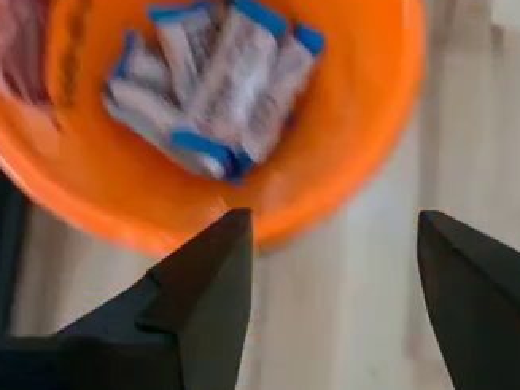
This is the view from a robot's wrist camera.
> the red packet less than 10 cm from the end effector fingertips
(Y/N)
N
